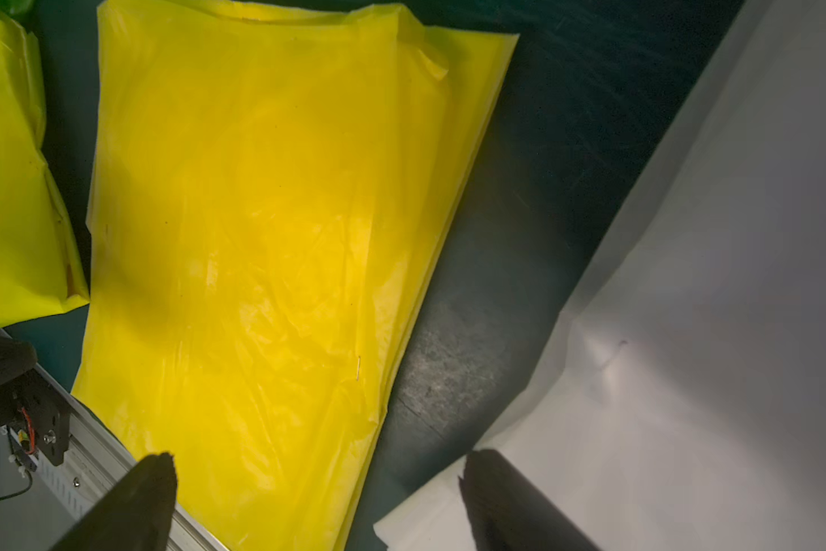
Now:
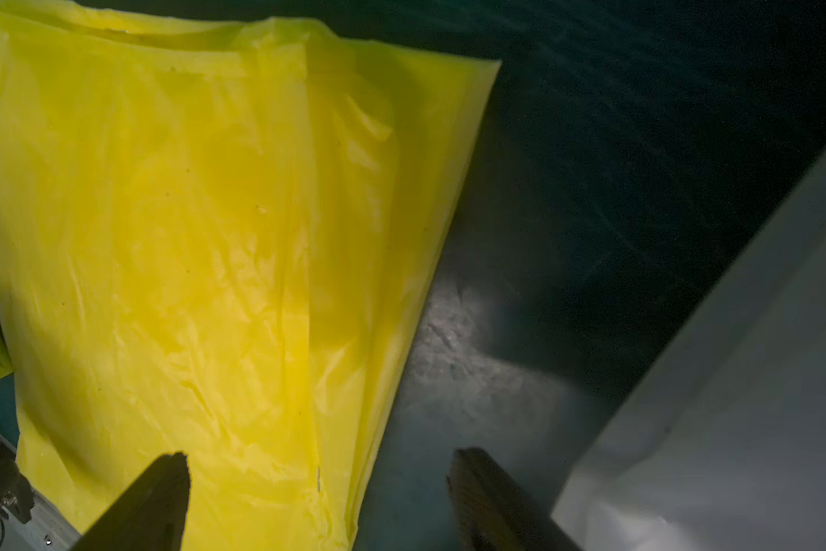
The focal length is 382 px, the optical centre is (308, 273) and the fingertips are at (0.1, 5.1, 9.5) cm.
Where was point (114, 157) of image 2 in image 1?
[235, 102]
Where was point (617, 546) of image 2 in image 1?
[587, 361]
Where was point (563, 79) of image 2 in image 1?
[558, 50]
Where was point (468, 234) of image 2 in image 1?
[488, 156]
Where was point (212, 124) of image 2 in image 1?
[318, 77]
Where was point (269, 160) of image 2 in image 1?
[358, 100]
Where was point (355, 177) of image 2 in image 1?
[420, 105]
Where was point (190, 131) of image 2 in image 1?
[300, 82]
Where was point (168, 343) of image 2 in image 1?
[253, 246]
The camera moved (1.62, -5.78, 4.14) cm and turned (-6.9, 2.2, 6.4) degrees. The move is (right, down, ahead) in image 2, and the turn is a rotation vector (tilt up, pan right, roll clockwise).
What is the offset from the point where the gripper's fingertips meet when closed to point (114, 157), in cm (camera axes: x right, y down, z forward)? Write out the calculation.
Same point in image 1: (235, 102)
Lens distortion: small, but non-square pixels can throw off triangulation
Depth by eye ≈ 13.3 cm
Right of the camera ≈ -6.8 cm
Down from the camera ≈ -3.7 cm
Offset = (right, down, depth) - fingertips = (-6.8, -3.7, 13.3) - (0.1, 5.1, 9.5) = (-6.9, -8.8, 3.8) cm
If I closed now, would that point be between the fingertips? no
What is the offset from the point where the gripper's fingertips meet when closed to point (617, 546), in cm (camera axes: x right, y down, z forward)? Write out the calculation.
Same point in image 1: (587, 361)
Lens distortion: small
Without the rotation = (587, 361) rotated by (6.9, -2.2, -6.4) degrees = (566, 283)
Parallax in y = 283 - 546 = -263 px
Pixels from centre = 283 - 273 = 10 px
Depth = (focal length · move down - pixels from centre · move ahead) / parallax = (382 · (-5.78) - 10 · 4.14) / (-263) = (-2207.96 - 41.4) / (-263) = -2249.36 / (-263) = 8.6 cm
Right of the camera ≈ 7.0 cm
Down from the camera ≈ 5.7 cm
Offset = (right, down, depth) - fingertips = (7.0, 5.7, 8.6) - (0.1, 5.1, 9.5) = (6.9, 0.6, -0.9) cm
If I closed now, would that point be between the fingertips? no
